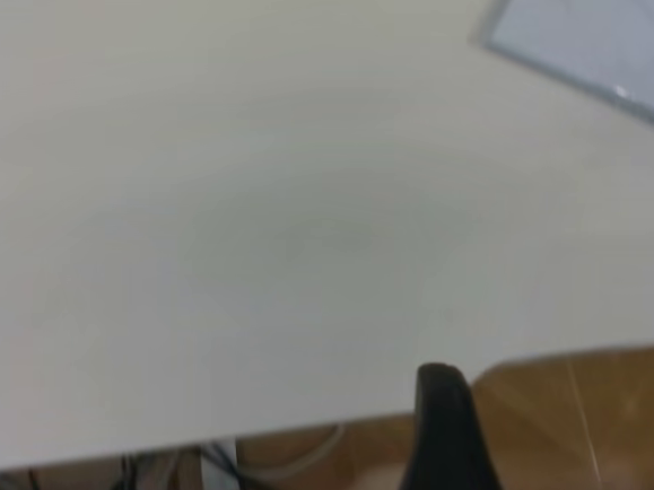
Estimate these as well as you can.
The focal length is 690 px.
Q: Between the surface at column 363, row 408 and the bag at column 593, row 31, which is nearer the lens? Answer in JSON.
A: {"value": "surface at column 363, row 408"}
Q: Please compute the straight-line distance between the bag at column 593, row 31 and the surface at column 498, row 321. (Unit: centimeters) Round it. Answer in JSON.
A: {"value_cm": 24}
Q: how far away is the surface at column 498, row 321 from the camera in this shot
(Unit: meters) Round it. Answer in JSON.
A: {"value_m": 0.46}
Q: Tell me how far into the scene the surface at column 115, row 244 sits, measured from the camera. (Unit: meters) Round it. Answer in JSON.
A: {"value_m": 0.48}
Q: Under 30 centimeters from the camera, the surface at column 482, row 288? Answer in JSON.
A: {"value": false}
